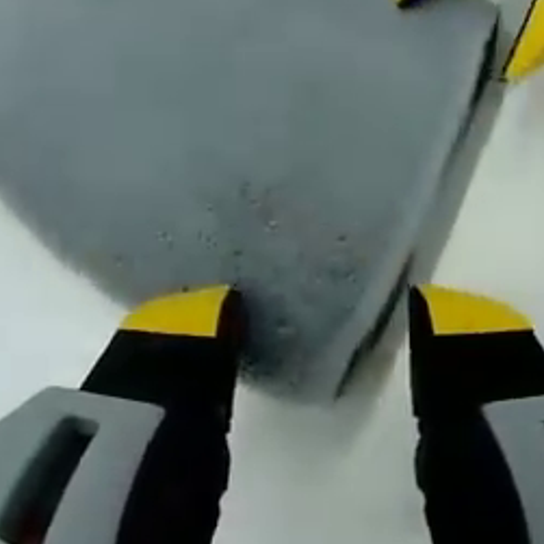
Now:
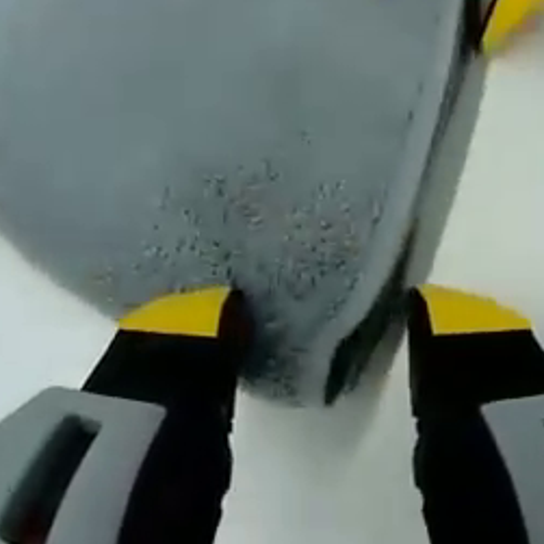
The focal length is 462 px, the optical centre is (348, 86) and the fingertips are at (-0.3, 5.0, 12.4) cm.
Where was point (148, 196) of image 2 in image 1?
[164, 190]
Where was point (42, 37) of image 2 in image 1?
[72, 19]
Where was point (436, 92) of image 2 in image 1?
[451, 124]
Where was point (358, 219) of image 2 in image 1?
[371, 235]
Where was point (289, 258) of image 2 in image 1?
[303, 263]
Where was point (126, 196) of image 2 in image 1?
[148, 189]
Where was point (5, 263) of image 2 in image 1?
[11, 238]
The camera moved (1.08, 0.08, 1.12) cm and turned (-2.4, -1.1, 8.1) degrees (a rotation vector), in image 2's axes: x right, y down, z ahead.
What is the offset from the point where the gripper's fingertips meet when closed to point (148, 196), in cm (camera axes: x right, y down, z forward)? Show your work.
Same point in image 1: (164, 190)
Lens distortion: too large to triangulate
Depth: about 13.9 cm
Right of the camera: about -6.6 cm
Down from the camera: about 3.6 cm
From the fingertips = (right, down, depth) - fingertips = (-6.6, 3.6, 13.9) - (-0.3, 5.0, 12.4) = (-6.3, -1.4, 1.5) cm
Is that point where the fingertips would close? no
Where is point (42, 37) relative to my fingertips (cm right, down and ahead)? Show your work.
Same point in image 1: (72, 19)
Lens distortion: too large to triangulate
Depth: about 18.8 cm
Right of the camera: about -14.9 cm
Down from the camera: about -2.3 cm
From the fingertips = (right, down, depth) - fingertips = (-14.9, -2.3, 18.8) - (-0.3, 5.0, 12.4) = (-14.6, -7.3, 6.4) cm
Is that point where the fingertips would close? no
